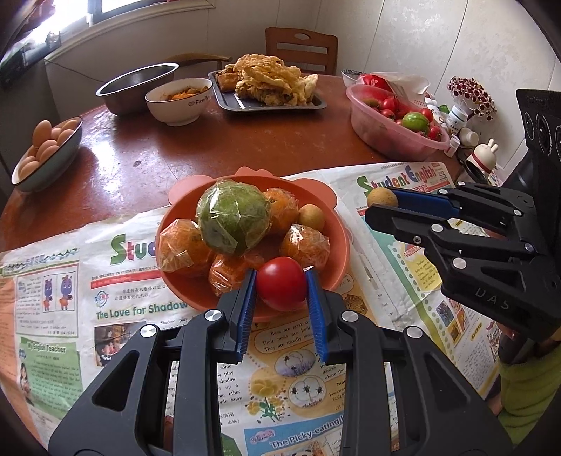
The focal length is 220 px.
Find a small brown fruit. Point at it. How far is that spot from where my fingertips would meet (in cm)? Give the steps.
Where the fingertips would meet: pixel (280, 281), depth ≈ 13.1 cm
Small brown fruit: pixel (311, 218), depth ≈ 18.1 cm
Forward = object depth − fingertip depth = 18.1 − 13.1 = 5.0 cm
Right of the fingertips ≈ 2.6 cm
Down from the fingertips ≈ -4.0 cm
Distance = √(forward² + right² + down²) = √(5.0² + 2.6² + (-4.0)²) = 6.9 cm
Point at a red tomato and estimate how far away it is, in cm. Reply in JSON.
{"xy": [281, 286], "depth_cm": 10.5}
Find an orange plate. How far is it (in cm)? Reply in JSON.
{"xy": [342, 260], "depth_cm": 16.6}
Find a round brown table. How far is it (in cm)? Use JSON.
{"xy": [168, 147], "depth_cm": 26.2}
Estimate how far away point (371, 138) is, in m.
0.304
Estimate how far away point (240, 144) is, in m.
0.280
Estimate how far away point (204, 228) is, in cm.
12.5
